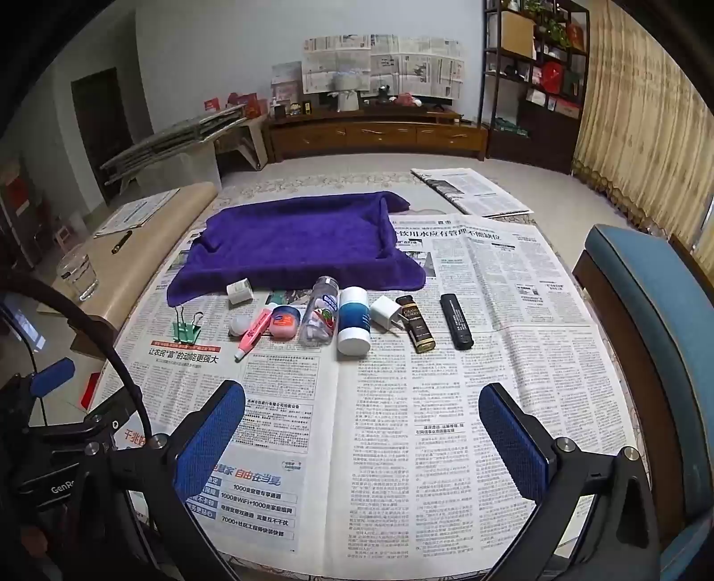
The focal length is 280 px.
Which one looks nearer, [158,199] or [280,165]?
[158,199]

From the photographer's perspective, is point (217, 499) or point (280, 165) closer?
point (217, 499)

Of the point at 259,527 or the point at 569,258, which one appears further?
the point at 569,258

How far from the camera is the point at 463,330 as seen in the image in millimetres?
309

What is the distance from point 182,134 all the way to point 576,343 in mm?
1721

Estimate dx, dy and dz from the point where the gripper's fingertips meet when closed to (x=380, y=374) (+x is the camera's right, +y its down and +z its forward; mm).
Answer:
(19, 37, 160)

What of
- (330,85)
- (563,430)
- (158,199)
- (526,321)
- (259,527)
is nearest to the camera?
(259,527)

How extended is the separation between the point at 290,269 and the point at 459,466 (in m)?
0.31

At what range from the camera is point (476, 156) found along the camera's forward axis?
1.96 metres

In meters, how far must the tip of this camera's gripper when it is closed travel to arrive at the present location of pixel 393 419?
0.15

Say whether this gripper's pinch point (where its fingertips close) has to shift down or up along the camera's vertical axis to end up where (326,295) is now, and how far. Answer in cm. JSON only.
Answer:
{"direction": "up", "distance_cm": 4.8}

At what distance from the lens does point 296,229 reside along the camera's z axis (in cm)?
47.7

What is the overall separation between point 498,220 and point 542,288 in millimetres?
197

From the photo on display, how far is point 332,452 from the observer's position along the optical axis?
9.18 inches

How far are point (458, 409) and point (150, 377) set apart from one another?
38.7 cm

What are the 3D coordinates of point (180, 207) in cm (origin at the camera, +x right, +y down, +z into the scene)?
(-44.6, -24.1, 53.8)

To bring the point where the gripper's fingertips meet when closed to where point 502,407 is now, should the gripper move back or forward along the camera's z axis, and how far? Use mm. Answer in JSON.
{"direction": "back", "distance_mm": 45}

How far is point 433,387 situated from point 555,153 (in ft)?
9.35

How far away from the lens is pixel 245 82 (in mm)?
1728

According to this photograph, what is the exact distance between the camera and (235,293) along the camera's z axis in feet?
1.14

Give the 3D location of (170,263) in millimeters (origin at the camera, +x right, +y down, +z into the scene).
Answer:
(-386, -84, 451)

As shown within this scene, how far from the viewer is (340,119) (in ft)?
5.99

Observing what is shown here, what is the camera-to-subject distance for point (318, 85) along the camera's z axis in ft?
5.44

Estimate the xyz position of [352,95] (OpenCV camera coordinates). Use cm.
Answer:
(-7.6, -161.2, 167.1)

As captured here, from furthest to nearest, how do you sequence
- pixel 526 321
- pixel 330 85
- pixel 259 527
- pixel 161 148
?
pixel 330 85 → pixel 161 148 → pixel 526 321 → pixel 259 527

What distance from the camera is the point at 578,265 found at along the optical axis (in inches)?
29.95

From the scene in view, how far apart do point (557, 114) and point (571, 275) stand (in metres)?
2.50
